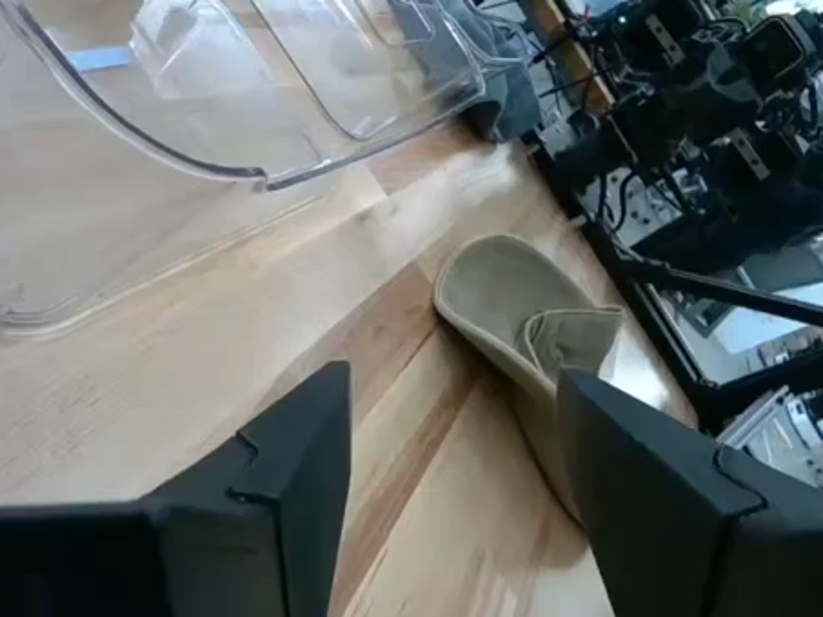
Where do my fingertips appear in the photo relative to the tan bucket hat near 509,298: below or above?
below
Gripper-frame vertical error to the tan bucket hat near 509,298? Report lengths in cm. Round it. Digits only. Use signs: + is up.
-10
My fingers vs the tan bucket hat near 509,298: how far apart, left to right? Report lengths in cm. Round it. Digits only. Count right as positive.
+5
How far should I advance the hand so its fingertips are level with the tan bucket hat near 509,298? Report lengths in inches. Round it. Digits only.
13
